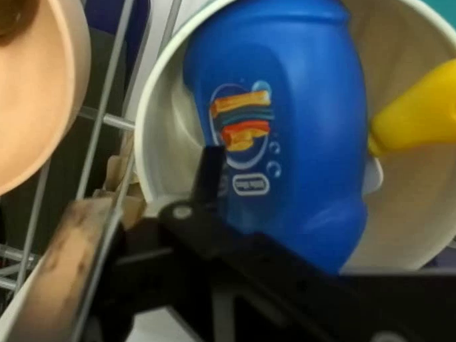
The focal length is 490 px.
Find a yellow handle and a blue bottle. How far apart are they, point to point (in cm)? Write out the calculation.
Yellow handle: pixel (454, 107), depth ~ 15.1 cm
Blue bottle: pixel (273, 79), depth ~ 15.6 cm
Gap in the image plane ~ 5.6 cm
Depth gap = 15.6 - 15.1 = 0.5 cm
Total distance = sqrt(gap in the image plane**2 + depth gap**2) = sqrt(5.6**2 + 0.5**2) = 5.6 cm
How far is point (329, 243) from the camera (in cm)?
16.3
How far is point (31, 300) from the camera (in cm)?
8.5
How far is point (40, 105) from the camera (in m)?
0.214
